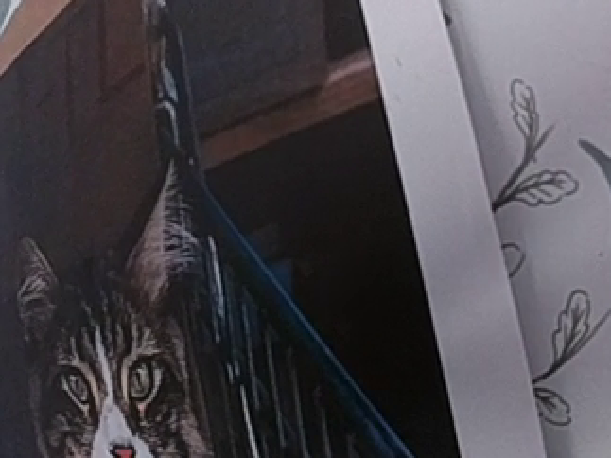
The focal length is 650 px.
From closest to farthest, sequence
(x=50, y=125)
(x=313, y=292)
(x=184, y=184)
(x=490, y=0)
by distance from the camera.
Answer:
(x=490, y=0), (x=313, y=292), (x=184, y=184), (x=50, y=125)

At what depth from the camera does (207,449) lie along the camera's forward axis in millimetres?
147

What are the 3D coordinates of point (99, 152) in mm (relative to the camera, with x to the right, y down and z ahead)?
(-61, -23, 183)

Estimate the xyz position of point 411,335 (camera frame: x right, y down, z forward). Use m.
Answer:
(0.019, 0.019, 0.113)

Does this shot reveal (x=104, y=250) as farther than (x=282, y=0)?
Yes

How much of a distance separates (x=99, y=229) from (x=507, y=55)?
12.4 cm

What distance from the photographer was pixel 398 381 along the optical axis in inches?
4.49

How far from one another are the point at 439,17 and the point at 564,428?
76mm

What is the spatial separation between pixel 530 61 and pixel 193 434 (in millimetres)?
112

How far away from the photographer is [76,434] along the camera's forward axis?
7.38 inches

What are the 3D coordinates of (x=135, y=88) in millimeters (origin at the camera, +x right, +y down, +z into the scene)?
(-48, -39, 173)

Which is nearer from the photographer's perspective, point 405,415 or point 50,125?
point 405,415

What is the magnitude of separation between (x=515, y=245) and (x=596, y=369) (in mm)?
25

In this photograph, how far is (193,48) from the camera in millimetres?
157

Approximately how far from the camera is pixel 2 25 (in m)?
0.248

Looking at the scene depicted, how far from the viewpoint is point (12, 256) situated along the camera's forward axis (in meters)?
0.220

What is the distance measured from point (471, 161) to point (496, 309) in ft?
0.084

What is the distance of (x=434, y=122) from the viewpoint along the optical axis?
0.113 meters

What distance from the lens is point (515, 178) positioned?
103 mm

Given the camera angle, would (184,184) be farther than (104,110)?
No

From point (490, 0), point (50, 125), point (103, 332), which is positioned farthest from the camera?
point (50, 125)

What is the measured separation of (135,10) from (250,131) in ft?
0.220

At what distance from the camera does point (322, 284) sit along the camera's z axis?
127mm
